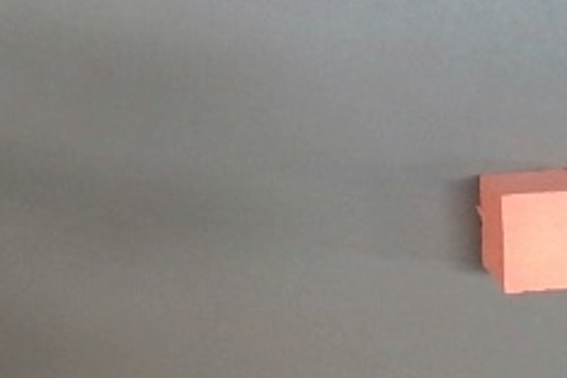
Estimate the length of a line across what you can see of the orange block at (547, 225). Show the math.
Physical size ~ 6.9 cm
Endpoints: (544, 171), (551, 290)
Size in pixels = sqrt((551 - 544)**2 + (290 - 171)**2) = 119 px
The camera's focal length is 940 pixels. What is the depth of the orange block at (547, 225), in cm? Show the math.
Depth = focal length * physical size / size in pixels = 940 * 6.9 / 119 = 54.5 cm
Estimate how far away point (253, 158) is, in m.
0.585
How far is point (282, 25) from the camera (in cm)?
56.6
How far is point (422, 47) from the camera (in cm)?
56.4
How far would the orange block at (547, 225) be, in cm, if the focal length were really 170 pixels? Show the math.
Depth = focal length * physical size / size in pixels = 170 * 6.9 / 119 = 9.9 cm
